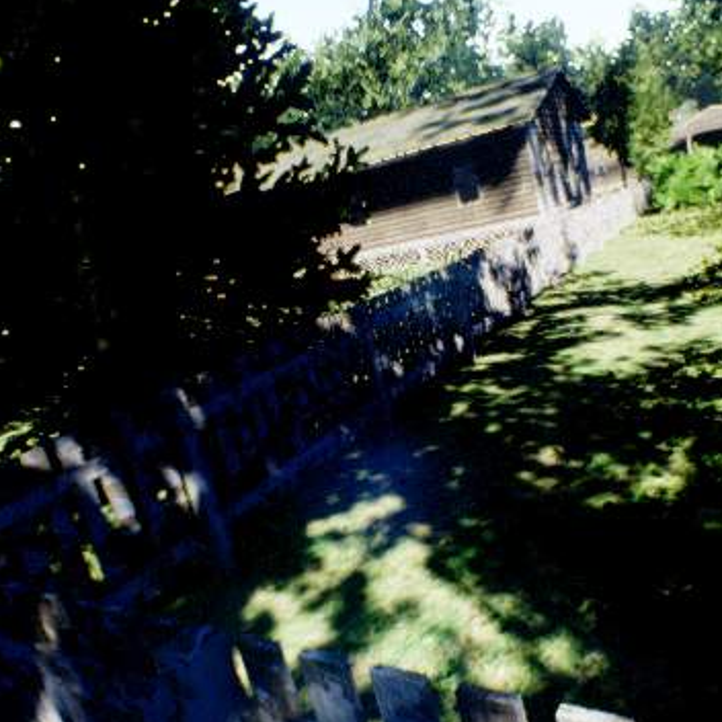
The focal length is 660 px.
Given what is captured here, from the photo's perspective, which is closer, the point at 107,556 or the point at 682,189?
the point at 107,556

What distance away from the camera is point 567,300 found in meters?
12.1

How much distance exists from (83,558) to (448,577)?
2.22 m

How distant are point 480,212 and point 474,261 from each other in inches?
640

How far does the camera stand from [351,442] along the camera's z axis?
720 cm

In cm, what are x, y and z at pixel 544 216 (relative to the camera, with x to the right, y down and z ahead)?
(700, -546, 2439)

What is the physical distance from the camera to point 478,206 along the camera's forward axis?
25.2 meters

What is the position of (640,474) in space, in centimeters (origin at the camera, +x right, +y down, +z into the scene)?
(212, 86, 479)

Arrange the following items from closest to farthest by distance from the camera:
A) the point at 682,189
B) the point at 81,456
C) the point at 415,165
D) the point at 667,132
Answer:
the point at 81,456, the point at 682,189, the point at 415,165, the point at 667,132

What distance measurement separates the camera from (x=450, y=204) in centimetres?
2580

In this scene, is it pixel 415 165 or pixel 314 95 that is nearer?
pixel 415 165

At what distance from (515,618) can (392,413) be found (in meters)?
4.39

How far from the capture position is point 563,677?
3.05 meters

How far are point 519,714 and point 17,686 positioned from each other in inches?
90.5

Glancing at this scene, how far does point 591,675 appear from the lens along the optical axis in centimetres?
301

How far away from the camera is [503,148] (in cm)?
2414

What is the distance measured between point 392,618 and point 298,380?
2579mm

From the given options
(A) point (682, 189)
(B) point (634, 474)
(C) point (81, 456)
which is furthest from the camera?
(A) point (682, 189)

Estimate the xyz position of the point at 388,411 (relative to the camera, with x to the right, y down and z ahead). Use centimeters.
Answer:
(32, 54, 707)

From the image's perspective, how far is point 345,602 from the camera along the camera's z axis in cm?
417

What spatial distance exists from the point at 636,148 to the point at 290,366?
33.7 m

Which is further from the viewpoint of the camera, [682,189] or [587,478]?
[682,189]

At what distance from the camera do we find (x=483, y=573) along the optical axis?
13.4ft
